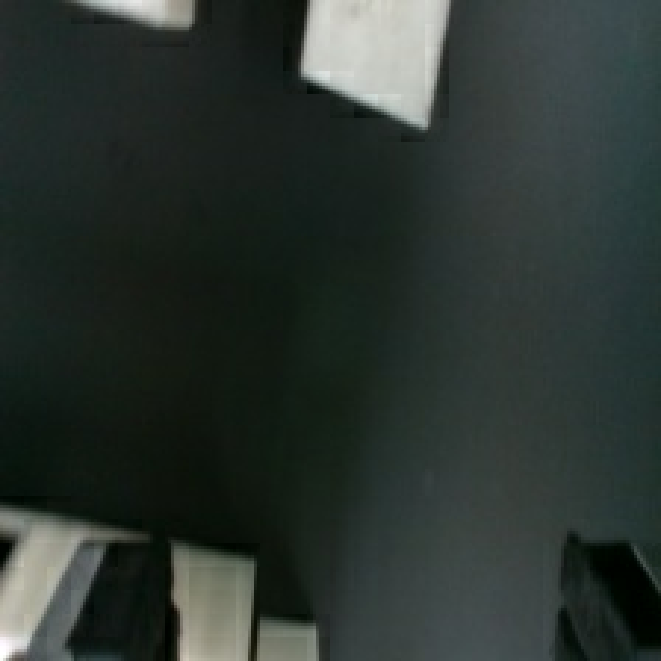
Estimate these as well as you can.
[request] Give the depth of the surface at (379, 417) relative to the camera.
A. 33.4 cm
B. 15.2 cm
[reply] B
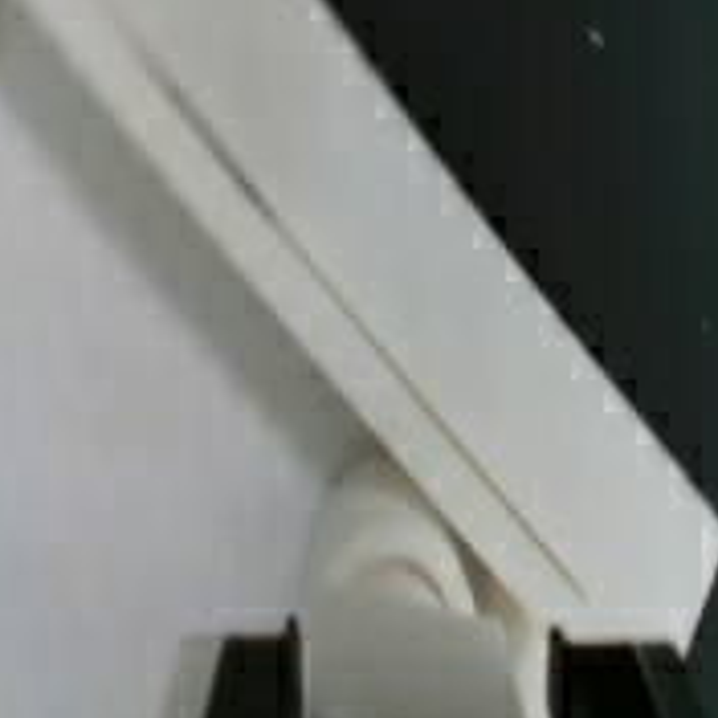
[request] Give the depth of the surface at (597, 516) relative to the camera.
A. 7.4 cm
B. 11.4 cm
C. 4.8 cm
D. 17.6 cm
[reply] B
